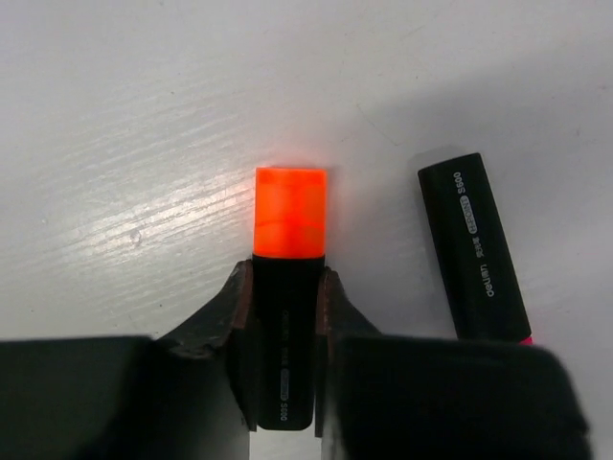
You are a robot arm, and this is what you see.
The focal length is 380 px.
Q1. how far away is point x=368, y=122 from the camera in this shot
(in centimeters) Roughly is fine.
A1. 14

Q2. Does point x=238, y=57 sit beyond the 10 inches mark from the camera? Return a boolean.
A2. false

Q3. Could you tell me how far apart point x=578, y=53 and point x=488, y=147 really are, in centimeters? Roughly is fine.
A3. 5

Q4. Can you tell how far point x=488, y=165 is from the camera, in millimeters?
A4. 146

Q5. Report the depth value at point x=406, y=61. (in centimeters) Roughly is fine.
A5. 14

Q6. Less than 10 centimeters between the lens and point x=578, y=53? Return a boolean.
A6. false

